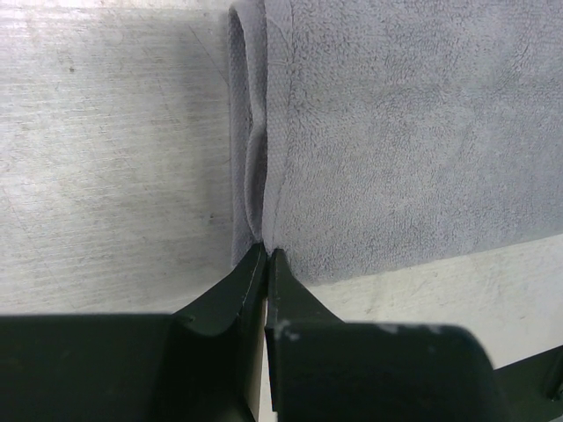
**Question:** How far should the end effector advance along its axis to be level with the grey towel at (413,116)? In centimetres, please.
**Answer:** 5.0 centimetres

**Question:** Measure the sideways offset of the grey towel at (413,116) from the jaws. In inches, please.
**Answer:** right 2.5 inches

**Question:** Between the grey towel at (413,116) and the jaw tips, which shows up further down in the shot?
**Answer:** the jaw tips

